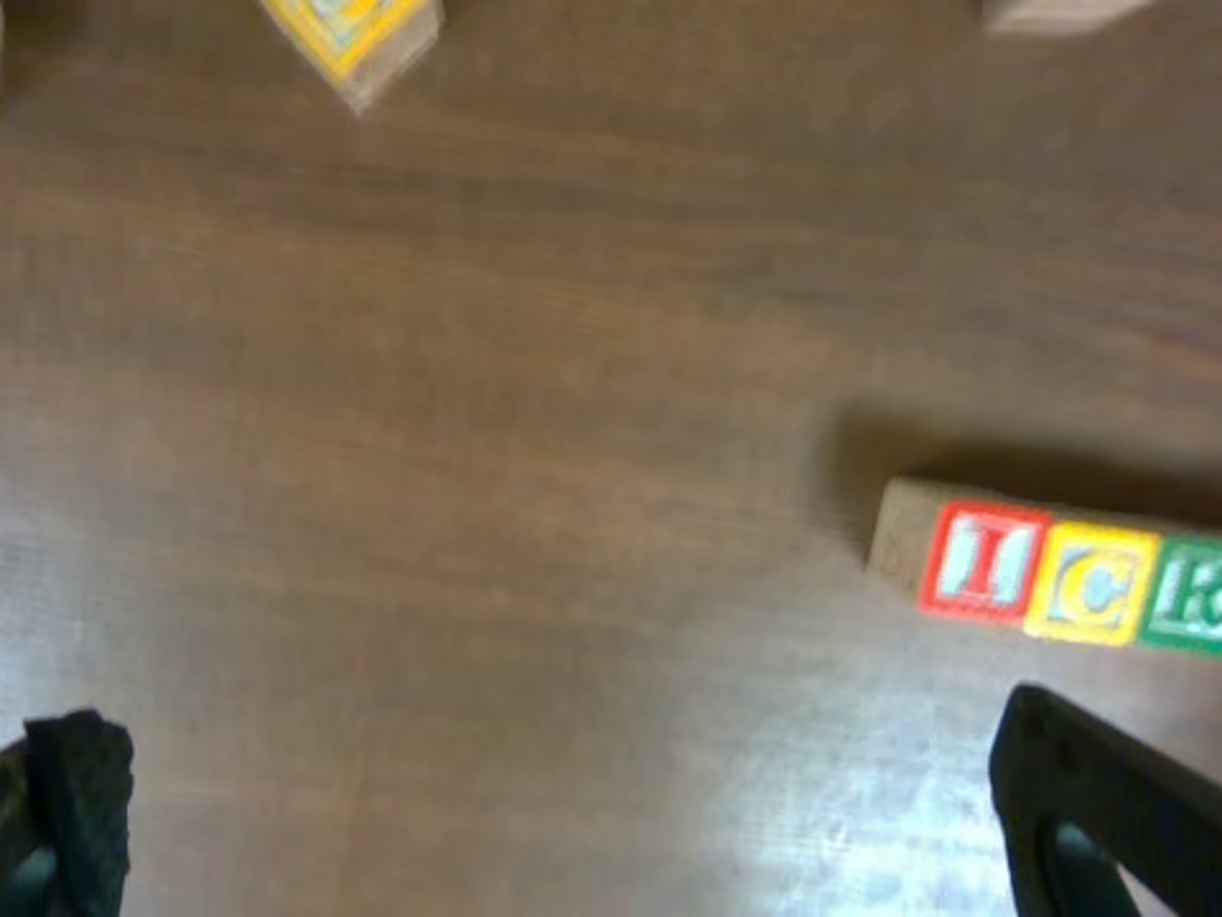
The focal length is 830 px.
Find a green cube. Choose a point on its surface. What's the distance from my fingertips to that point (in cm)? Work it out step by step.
Where the fingertips would meet: pixel (526, 752), depth ≈ 9.5 cm
Green cube: pixel (1210, 571), depth ≈ 21.7 cm
Ahead = object depth - fingertip depth = 21.7 - 9.5 = 12.2 cm
Right of the fingertips ≈ 18.0 cm
Down from the fingertips ≈ -0.4 cm
Straight-line distance = sqrt(ahead^2 + right^2 + down^2) = sqrt(12.2^2 + 18.0^2 + (-0.4)^2) = 21.7 cm
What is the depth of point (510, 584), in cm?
23.9
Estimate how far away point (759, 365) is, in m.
0.232
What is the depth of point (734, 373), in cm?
23.2
